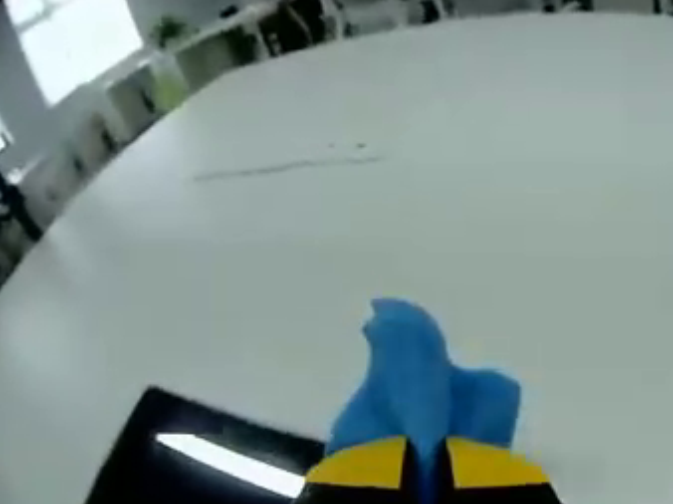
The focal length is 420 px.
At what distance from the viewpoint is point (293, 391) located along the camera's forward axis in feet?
0.882

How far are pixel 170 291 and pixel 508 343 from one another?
32.5 centimetres

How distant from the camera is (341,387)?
259mm

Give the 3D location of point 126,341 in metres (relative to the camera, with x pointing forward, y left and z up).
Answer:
(0.377, 0.213, -0.087)

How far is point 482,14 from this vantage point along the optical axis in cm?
135.2

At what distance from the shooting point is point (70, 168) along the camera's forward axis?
13.354ft

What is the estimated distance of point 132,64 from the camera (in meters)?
4.403

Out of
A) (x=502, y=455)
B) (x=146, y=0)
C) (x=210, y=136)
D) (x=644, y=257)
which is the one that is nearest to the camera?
(x=502, y=455)

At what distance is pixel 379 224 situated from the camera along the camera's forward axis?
367 mm

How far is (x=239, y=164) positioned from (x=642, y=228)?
0.500m

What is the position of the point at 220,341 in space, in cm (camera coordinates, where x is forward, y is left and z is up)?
(33.0, 9.7, -7.2)

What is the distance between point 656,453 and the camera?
150 mm

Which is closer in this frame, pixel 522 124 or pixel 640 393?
pixel 640 393

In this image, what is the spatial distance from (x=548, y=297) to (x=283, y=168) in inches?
14.38

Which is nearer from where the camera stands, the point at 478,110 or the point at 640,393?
the point at 640,393

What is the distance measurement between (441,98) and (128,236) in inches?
18.67

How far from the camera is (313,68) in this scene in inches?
33.36

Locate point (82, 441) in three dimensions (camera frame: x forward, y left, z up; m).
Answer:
(0.299, 0.234, -0.164)

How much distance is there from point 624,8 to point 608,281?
8.504 feet

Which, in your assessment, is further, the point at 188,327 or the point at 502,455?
the point at 188,327

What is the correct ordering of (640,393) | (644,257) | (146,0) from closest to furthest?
(640,393), (644,257), (146,0)

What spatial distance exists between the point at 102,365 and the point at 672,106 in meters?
0.678

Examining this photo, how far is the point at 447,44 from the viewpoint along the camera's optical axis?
0.704 metres
